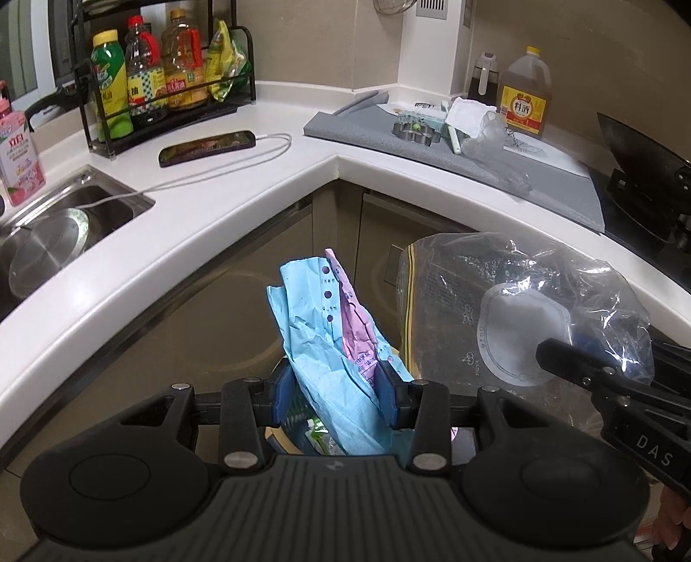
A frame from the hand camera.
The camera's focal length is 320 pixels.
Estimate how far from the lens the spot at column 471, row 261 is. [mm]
about 208 mm

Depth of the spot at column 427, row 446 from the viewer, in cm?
about 6 cm

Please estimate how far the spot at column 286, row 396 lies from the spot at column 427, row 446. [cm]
about 6 cm

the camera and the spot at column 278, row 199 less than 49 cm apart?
yes

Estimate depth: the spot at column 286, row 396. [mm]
about 110 mm

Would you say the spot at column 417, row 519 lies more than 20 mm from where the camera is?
yes

